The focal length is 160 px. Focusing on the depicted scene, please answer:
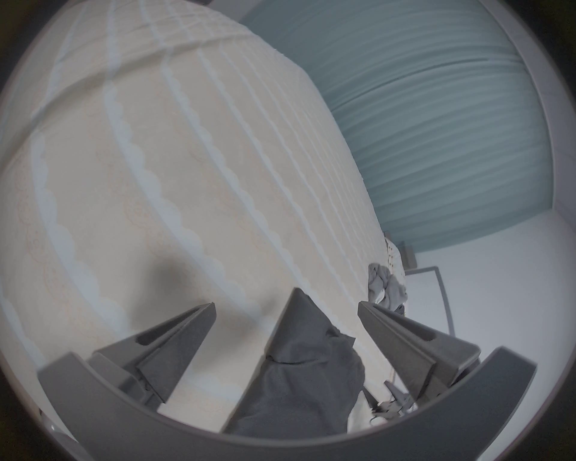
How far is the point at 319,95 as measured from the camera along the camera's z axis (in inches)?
34.05

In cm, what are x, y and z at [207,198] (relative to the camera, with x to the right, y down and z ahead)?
(-7.5, -3.1, 13.4)

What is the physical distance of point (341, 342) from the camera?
22.4 cm

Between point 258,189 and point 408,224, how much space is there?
1.720 m

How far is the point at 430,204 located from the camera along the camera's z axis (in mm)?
1145

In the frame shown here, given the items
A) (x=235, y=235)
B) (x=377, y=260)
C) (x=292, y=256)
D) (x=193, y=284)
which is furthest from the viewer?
(x=377, y=260)

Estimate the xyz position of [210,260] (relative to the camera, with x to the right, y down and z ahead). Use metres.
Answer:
(-0.066, 0.025, 0.123)

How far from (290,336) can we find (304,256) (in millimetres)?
112

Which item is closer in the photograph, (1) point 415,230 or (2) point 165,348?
(2) point 165,348

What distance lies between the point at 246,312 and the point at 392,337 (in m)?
0.123

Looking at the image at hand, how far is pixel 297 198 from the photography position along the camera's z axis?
0.253 meters

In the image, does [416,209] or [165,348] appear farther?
[416,209]

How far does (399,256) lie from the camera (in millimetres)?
1097

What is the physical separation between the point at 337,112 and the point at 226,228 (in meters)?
1.472

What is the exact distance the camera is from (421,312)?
90.4 cm

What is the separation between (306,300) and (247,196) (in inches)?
5.91

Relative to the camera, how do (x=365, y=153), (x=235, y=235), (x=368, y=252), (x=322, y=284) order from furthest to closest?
(x=365, y=153)
(x=368, y=252)
(x=322, y=284)
(x=235, y=235)

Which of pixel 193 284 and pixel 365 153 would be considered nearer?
pixel 193 284

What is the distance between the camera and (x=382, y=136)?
3.465ft

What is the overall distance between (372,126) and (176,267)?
60.04 inches

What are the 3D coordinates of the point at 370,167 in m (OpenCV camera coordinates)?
(0.737, -0.567, 1.243)

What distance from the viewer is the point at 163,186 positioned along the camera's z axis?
0.103m

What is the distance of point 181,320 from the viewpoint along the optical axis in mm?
66
